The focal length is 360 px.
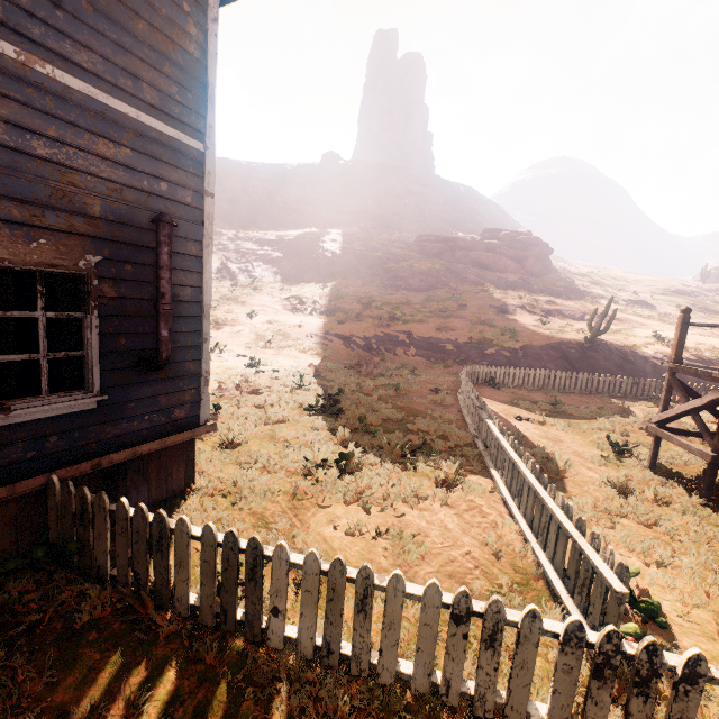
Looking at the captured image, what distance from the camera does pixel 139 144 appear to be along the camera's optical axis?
4.23 metres

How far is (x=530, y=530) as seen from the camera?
16.8ft

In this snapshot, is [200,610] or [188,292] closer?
[200,610]

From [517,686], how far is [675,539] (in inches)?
171

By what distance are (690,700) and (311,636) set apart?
8.94 feet

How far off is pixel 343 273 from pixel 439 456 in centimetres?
3593

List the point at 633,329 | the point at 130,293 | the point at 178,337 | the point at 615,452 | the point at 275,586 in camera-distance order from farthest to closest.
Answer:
the point at 633,329
the point at 615,452
the point at 178,337
the point at 130,293
the point at 275,586

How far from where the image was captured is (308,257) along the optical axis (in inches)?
1716

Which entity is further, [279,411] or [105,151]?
[279,411]

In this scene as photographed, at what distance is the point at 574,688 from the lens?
260 centimetres

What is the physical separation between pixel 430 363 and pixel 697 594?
16646 millimetres

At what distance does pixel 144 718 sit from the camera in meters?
2.62

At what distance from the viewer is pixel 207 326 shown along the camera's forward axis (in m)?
5.42

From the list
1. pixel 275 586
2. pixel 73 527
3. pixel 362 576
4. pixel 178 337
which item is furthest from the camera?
pixel 178 337

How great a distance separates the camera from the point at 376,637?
3512mm

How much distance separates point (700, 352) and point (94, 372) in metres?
27.8

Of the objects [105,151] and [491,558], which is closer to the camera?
[105,151]

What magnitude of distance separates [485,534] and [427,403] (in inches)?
280

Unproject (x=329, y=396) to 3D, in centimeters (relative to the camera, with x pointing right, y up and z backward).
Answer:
(-95, -116, -1145)

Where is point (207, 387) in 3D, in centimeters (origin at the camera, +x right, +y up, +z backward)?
(-236, -43, -557)

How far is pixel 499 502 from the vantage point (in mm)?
6094

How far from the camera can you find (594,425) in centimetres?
1113

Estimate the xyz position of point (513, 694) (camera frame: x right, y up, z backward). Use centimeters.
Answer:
(117, -254, -272)
